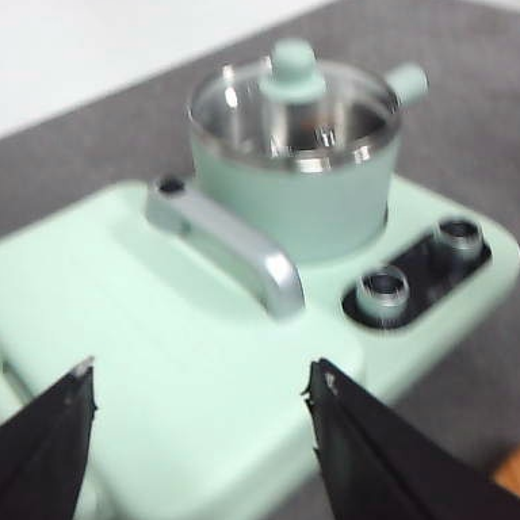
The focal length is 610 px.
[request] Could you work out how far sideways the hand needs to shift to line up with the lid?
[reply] Right 6.4 cm.
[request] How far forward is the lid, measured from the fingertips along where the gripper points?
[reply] 34.2 cm.
